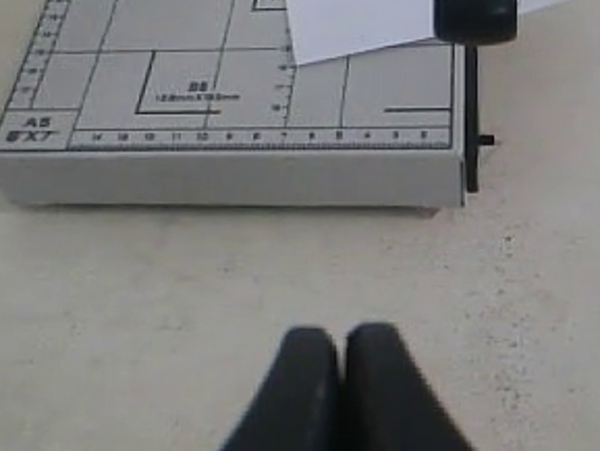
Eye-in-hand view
As for pixel (571, 439) and pixel (273, 196), the farther away is pixel (273, 196).
Pixel (324, 437) and pixel (241, 117) differ in depth, and the closer of them is pixel (324, 437).
The depth at pixel (464, 304) is 35.9 cm.
From the viewpoint of this photo, pixel (79, 285) is 39.0 cm away.
The depth at pixel (196, 57) is 39.7 cm.
As the crow flies, pixel (464, 304) to pixel (571, 439) is 5.8 cm.
